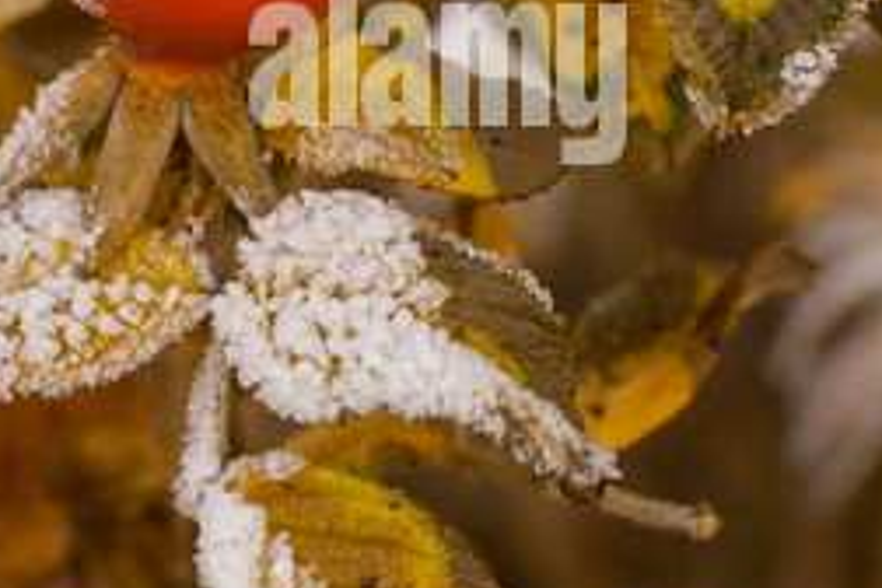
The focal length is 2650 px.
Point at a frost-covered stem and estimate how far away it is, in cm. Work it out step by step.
Position in the image: (204, 432)
Edges: (190, 516), (218, 344)
Span in pixels = sqrt((218 - 190)**2 + (516 - 344)**2) = 174 px
Real span ~ 1.2 cm
Distance = focal length * real span / span in pixels = 2650 * 1.2 / 174 = 18.3 cm
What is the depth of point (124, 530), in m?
0.245
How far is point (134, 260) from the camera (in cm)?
18.6
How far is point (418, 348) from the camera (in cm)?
18.0
